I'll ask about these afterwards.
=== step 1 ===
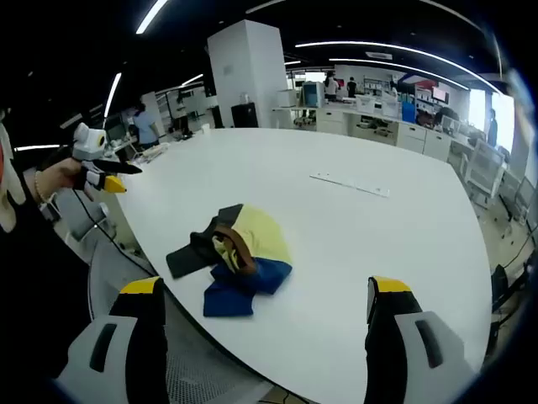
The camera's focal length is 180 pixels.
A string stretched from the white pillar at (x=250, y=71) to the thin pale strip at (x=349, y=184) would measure 2.81m.
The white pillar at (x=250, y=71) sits 2.36m from the camera.
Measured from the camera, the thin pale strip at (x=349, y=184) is 0.57m away.
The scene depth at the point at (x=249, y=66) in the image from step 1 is 2.31m.
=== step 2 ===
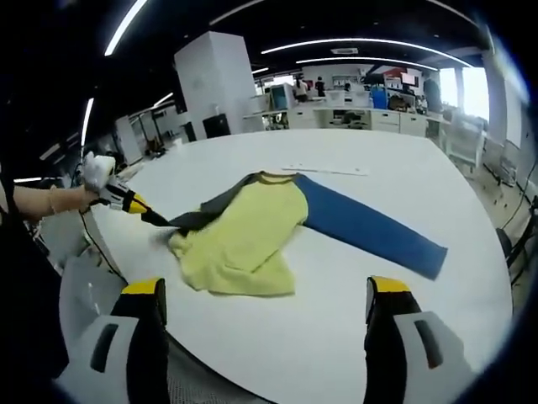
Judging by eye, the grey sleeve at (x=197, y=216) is 0.43m from the camera.
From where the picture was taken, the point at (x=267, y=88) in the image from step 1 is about 2.65m away.
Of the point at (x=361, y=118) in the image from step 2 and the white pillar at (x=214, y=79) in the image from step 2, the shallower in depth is the white pillar at (x=214, y=79) in the image from step 2.
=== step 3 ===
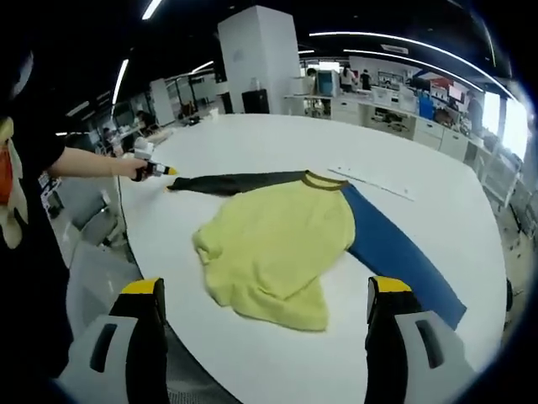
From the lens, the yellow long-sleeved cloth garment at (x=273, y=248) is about 0.33m away.
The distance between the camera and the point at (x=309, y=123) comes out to 0.96m.
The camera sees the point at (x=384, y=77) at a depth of 3.95m.
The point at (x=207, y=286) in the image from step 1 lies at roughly 0.33m from the camera.
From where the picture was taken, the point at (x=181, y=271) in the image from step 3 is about 0.31m away.
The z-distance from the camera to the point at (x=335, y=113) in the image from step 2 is 3.95m.
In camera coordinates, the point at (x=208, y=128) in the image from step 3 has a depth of 1.17m.
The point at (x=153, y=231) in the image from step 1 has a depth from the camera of 0.50m.
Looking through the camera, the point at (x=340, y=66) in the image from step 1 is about 4.72m away.
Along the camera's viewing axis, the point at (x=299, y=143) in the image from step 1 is 0.96m out.
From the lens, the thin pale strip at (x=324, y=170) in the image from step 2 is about 0.55m away.
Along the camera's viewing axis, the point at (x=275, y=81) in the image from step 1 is 2.73m out.
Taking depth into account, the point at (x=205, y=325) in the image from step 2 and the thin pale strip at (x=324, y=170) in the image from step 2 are 0.53m apart.
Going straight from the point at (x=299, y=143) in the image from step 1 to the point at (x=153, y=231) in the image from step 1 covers 0.84m.
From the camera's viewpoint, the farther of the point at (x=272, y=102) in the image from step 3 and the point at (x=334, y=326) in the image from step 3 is the point at (x=272, y=102) in the image from step 3.
